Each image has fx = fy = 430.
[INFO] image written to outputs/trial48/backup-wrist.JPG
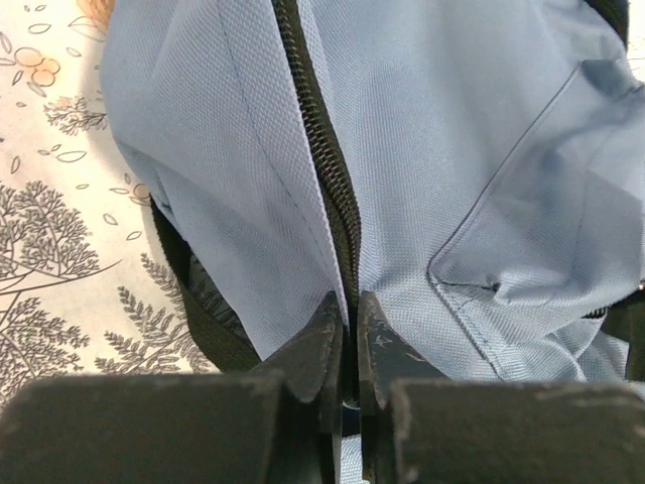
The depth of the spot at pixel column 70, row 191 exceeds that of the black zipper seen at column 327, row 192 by 8 cm.
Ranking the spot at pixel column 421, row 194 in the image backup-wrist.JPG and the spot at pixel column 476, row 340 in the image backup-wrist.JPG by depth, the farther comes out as the spot at pixel column 421, row 194 in the image backup-wrist.JPG.
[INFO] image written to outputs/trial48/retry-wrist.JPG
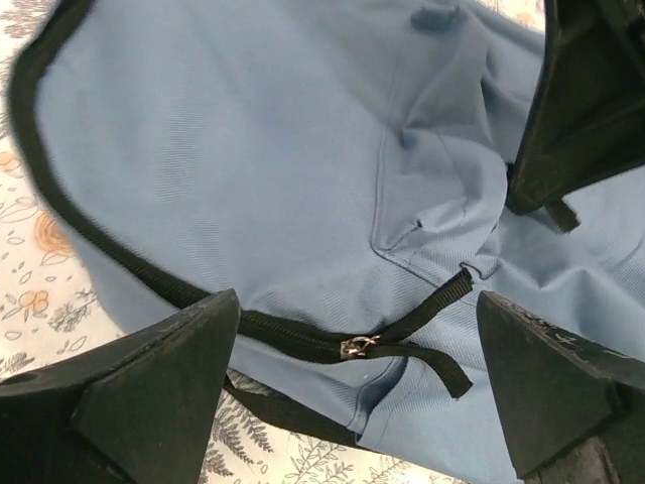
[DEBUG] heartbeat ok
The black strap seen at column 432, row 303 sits 19 cm from the camera.
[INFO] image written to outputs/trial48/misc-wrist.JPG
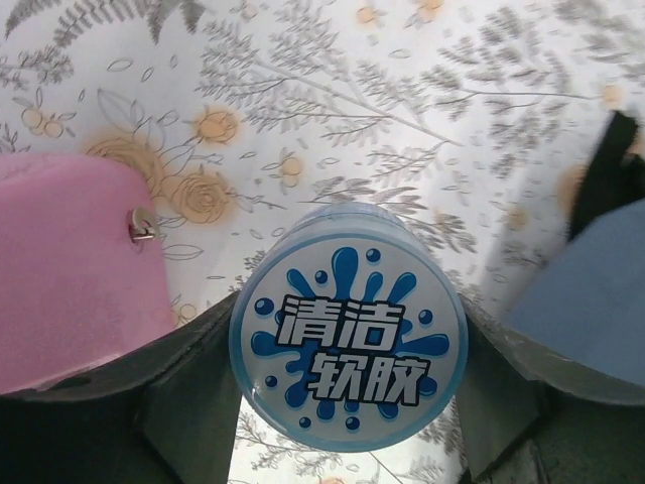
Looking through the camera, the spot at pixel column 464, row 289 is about 26 cm away.
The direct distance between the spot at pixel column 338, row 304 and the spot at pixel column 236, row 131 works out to 16 cm.
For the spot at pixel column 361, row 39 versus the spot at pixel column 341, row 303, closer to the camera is the spot at pixel column 341, row 303.
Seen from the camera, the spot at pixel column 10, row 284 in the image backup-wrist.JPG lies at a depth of 19 cm.
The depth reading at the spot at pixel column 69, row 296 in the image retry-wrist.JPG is 29 cm.
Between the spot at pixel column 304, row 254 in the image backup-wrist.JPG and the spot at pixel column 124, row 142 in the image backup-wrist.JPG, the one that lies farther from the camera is the spot at pixel column 124, row 142 in the image backup-wrist.JPG.
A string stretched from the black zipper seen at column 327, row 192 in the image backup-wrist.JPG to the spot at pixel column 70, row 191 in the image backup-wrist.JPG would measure 14 cm.
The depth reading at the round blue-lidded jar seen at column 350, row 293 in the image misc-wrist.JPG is 11 cm.
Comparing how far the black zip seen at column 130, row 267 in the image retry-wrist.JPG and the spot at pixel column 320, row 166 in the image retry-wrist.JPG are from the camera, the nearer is the black zip seen at column 130, row 267 in the image retry-wrist.JPG.
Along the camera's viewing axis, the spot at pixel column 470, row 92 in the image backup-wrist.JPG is 25 cm out.
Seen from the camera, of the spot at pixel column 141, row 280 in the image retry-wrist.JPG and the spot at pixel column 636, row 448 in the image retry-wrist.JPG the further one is the spot at pixel column 141, row 280 in the image retry-wrist.JPG.
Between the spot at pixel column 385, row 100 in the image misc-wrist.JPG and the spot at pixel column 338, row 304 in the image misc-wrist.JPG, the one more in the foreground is the spot at pixel column 338, row 304 in the image misc-wrist.JPG.
